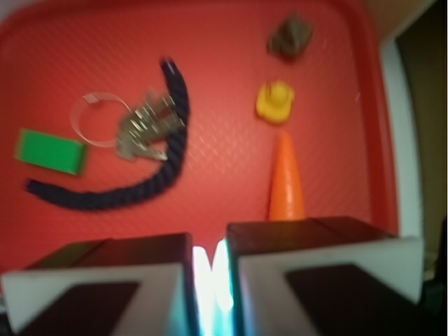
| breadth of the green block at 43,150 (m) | 0.029 |
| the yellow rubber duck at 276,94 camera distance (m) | 0.193 |
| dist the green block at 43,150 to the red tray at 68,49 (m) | 0.104 |
